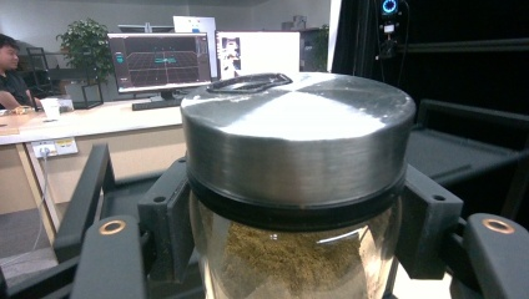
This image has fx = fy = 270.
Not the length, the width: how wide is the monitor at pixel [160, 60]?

about 14.1 in

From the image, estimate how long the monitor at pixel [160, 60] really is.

about 23.3 in

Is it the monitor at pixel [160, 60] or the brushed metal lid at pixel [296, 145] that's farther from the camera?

the monitor

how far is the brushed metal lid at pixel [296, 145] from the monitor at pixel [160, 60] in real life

about 73.9 in

